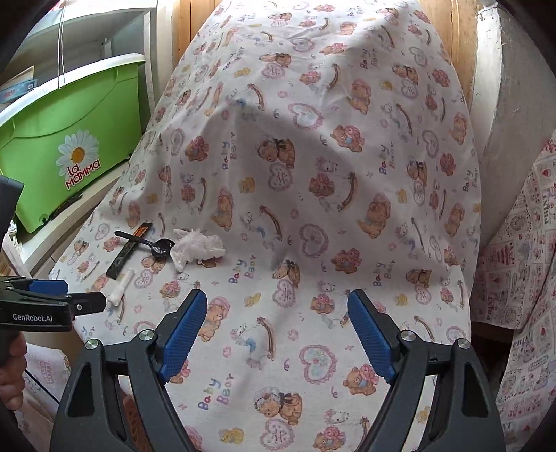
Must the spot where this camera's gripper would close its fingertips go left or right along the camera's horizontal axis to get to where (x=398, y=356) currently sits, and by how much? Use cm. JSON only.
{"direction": "right", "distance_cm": 4.3}

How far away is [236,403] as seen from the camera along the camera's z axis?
126 mm

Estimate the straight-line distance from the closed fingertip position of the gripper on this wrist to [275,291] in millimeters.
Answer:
70

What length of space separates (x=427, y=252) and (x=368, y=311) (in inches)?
6.65

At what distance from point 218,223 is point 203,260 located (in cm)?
4.7

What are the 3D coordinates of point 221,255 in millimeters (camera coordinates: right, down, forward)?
(-63, 23, 234)

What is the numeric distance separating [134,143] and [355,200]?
54.4 cm

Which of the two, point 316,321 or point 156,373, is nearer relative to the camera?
point 156,373

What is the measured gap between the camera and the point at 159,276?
219 mm

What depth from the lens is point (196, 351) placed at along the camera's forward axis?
0.528ft

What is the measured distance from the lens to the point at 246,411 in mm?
124

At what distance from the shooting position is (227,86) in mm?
186

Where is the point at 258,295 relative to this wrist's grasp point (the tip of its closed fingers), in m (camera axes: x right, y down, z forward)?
(-0.020, 0.023, 0.073)

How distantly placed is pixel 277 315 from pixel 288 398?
76 mm

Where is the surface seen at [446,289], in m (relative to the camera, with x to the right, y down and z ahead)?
(0.218, 0.071, 0.205)

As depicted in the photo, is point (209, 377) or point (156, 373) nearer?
point (156, 373)

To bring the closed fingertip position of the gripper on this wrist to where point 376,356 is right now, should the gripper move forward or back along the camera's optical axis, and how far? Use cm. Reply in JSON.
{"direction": "back", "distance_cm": 5.9}

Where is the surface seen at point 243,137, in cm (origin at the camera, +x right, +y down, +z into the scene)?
(-3.3, -9.4, 19.0)

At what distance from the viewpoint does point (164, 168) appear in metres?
0.26

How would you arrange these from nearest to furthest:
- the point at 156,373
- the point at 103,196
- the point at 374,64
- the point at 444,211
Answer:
1. the point at 156,373
2. the point at 374,64
3. the point at 444,211
4. the point at 103,196

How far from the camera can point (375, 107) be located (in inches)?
7.07

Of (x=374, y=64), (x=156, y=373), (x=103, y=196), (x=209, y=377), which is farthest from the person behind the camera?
(x=103, y=196)

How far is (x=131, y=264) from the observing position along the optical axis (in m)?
0.23

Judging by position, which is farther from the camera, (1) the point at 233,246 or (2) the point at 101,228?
(2) the point at 101,228

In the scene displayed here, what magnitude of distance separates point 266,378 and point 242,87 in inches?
10.66

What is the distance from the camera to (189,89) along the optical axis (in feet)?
0.82

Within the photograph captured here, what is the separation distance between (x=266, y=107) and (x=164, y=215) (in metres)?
0.20
